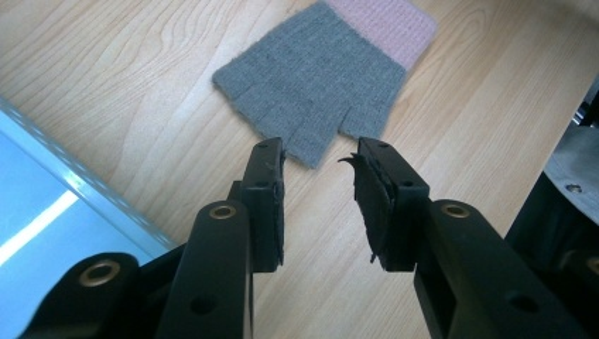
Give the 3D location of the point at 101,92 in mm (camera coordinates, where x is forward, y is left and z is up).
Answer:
(193, 126, 49)

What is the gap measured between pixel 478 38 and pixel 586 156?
0.448 feet

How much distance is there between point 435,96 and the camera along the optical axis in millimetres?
238

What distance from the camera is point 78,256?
0.17 meters

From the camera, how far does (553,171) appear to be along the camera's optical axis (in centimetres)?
24.9

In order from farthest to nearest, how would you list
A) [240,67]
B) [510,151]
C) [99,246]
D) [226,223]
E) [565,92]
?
[565,92], [510,151], [240,67], [99,246], [226,223]

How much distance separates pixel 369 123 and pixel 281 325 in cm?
14.4

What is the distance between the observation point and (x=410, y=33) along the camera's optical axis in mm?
225

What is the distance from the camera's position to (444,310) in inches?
2.61

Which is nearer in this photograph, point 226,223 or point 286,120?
point 226,223

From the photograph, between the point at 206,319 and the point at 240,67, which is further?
the point at 240,67

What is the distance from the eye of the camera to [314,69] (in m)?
0.21

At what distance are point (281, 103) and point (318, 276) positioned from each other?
115mm

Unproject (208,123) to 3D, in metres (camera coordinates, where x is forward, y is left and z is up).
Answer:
(0.202, 0.059, 0.030)

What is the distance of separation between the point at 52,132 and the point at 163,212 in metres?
0.08

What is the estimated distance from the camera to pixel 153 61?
20.4cm

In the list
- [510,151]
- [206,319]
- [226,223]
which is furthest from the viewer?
[510,151]

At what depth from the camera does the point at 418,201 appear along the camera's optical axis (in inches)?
3.10

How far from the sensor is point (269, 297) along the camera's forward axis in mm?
187

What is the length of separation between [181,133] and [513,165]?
249 millimetres

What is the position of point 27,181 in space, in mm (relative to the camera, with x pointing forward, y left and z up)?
(174, 156, -7)

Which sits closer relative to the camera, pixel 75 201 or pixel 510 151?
pixel 75 201

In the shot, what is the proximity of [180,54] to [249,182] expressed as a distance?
0.541ft
